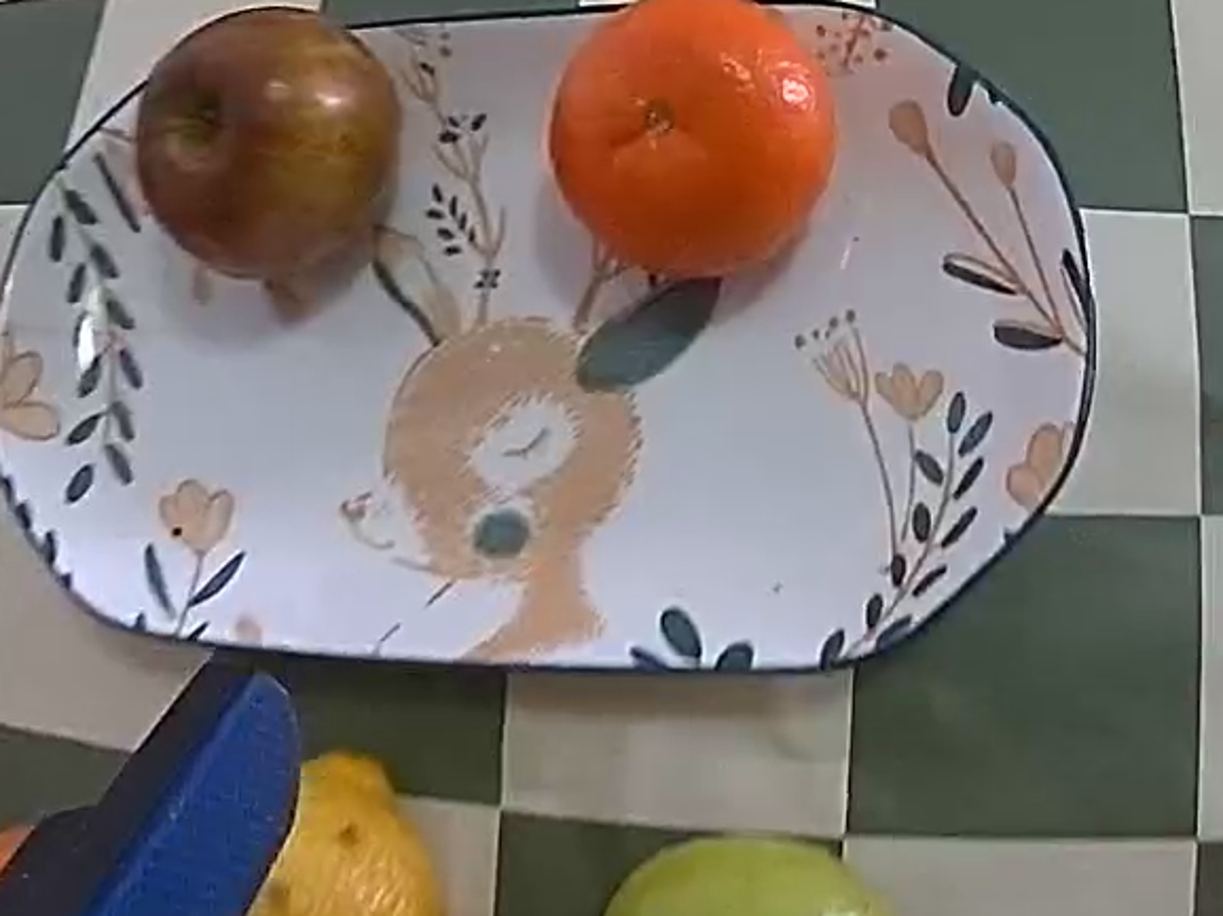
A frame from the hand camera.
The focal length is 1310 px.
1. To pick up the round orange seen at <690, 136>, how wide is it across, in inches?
2.4 inches
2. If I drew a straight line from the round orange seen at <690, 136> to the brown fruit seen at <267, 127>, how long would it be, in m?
They're about 0.092 metres apart.
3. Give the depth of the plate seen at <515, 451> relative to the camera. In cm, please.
Roughly 29.4 centimetres.
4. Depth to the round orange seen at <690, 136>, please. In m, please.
It's roughly 0.262 metres from the lens.
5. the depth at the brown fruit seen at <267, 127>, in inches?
10.3 inches, roughly.
